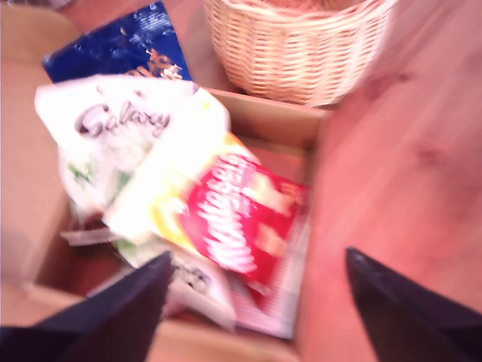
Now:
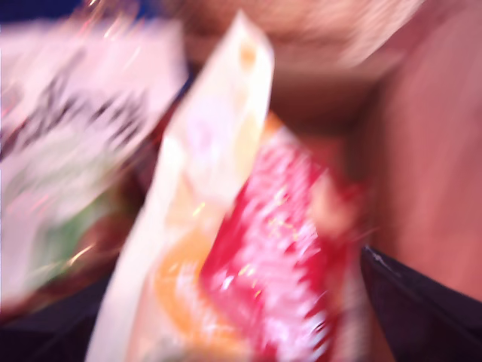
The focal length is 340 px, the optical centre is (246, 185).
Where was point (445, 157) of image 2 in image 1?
[366, 183]
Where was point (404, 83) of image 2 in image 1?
[351, 129]
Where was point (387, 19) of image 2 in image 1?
[330, 88]
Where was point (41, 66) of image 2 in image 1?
[120, 95]
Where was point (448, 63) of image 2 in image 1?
[387, 120]
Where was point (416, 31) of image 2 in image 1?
[370, 94]
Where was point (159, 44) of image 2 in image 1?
[182, 90]
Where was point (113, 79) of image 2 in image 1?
[154, 106]
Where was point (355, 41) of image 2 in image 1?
[311, 98]
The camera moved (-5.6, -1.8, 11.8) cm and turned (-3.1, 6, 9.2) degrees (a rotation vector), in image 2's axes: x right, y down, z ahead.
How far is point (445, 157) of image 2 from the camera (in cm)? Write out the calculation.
Match in image 1: (366, 183)
Lens distortion: small
Without the rotation = (366, 183) rotated by (3.1, -6, -9.2) degrees = (324, 149)
Disparity in x = 324 - 445 = -121 px
Pixels from centre = 324 - 246 = 78 px
Depth = (focal length · move right - pixels from centre · move ahead) / disparity = (340 · (-5.6) - 78 · 11.8) / (-121) = (-1904 - 920.4) / (-121) = -2824.4 / (-121) = 23.3 cm
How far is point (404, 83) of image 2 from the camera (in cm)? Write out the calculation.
Match in image 1: (351, 129)
Lens distortion: small
Without the rotation = (351, 129) rotated by (3.1, -6, -9.2) degrees = (303, 99)
Disparity in x = 303 - 404 = -101 px
Pixels from centre = 303 - 246 = 57 px
Depth = (focal length · move right - pixels from centre · move ahead) / disparity = (340 · (-5.6) - 57 · 11.8) / (-101) = (-1904 - 672.6) / (-101) = -2576.6 / (-101) = 25.5 cm
